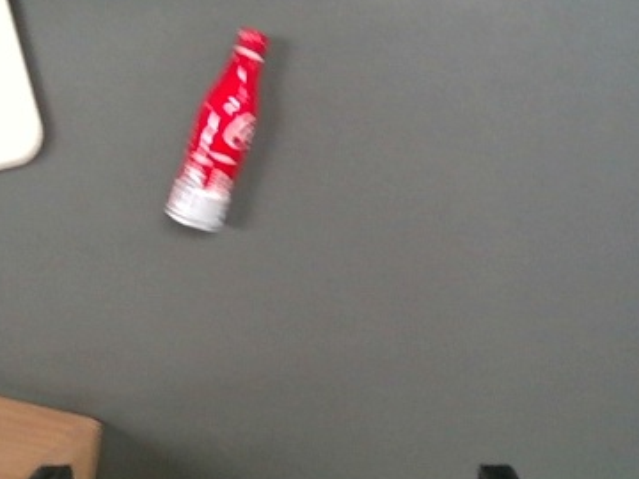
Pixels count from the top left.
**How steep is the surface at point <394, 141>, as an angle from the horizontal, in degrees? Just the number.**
0

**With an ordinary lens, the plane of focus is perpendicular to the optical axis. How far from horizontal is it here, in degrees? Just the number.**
9

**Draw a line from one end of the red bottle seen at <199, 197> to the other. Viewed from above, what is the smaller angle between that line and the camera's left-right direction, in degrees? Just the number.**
70

